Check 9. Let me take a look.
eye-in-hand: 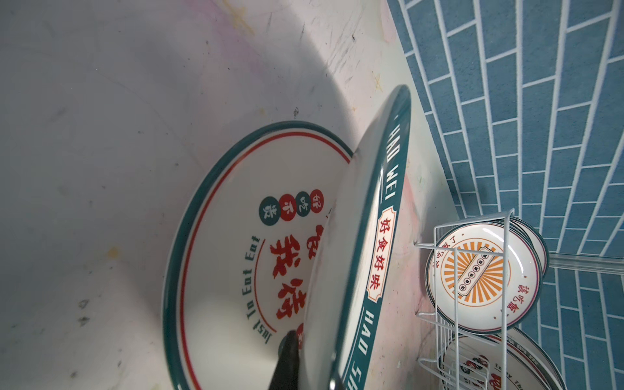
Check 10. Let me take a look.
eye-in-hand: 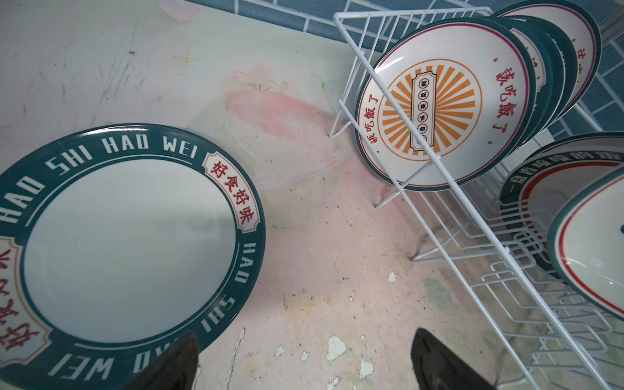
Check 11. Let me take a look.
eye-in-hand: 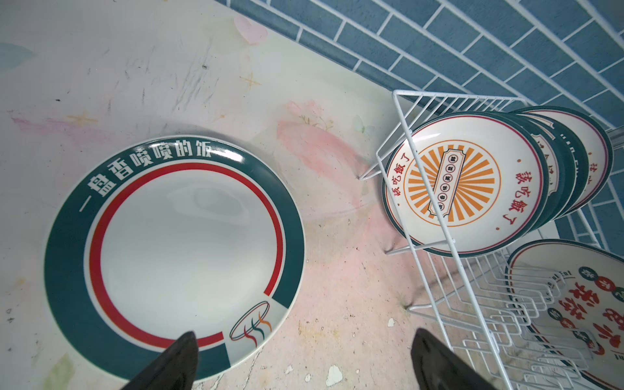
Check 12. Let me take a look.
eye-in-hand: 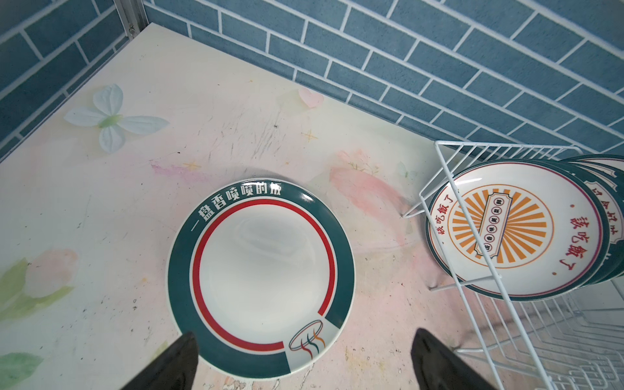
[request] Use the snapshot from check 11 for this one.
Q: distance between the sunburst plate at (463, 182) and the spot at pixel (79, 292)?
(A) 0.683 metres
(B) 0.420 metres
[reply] (B) 0.420 metres
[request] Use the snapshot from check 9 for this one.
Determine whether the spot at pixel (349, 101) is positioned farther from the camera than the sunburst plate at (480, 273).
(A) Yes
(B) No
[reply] (B) No
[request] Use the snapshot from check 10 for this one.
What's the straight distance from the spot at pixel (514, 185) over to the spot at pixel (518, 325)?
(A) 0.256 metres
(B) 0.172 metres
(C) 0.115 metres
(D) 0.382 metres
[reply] (B) 0.172 metres
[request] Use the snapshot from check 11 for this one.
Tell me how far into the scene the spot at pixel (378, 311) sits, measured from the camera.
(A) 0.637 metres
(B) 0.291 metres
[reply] (B) 0.291 metres
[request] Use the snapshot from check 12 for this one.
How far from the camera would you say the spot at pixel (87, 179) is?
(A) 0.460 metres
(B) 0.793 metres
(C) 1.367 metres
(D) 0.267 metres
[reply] (D) 0.267 metres
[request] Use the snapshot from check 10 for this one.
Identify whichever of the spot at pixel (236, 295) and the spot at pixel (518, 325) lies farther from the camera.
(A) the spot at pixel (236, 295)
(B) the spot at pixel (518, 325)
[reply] (B) the spot at pixel (518, 325)
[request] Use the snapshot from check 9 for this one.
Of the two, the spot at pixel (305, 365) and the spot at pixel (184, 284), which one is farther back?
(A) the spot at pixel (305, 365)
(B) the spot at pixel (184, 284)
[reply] (B) the spot at pixel (184, 284)
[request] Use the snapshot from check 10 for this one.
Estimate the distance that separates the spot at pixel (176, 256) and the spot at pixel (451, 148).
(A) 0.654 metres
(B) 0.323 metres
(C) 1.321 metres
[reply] (B) 0.323 metres
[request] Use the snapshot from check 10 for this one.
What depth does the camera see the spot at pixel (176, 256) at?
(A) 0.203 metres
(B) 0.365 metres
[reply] (A) 0.203 metres
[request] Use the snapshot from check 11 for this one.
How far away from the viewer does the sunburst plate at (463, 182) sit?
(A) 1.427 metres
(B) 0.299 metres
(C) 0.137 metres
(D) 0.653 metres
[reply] (B) 0.299 metres
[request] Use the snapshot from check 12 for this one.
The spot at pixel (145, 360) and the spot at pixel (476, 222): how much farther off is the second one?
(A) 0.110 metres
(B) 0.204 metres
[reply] (A) 0.110 metres
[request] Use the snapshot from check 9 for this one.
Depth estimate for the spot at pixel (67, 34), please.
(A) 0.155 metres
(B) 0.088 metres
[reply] (B) 0.088 metres
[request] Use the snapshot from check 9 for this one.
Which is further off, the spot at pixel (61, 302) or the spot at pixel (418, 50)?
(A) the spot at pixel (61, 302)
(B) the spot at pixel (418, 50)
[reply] (B) the spot at pixel (418, 50)
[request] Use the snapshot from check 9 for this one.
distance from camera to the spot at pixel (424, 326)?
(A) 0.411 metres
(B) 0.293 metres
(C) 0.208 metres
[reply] (A) 0.411 metres
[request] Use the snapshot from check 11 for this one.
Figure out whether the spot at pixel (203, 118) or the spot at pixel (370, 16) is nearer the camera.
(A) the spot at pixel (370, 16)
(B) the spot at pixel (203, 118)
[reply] (B) the spot at pixel (203, 118)
